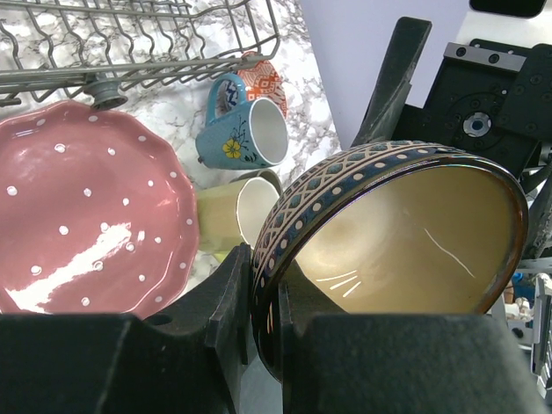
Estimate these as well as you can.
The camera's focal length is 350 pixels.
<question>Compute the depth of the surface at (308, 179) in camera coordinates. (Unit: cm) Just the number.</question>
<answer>11.5</answer>
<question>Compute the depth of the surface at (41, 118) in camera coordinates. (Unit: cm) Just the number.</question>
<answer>25.4</answer>
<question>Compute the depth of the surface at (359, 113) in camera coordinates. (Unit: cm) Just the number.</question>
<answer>81.6</answer>
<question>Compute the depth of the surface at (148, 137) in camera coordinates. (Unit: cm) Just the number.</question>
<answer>32.9</answer>
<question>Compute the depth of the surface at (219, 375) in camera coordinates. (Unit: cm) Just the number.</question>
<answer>6.9</answer>
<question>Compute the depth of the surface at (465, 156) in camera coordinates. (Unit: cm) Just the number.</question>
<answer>10.3</answer>
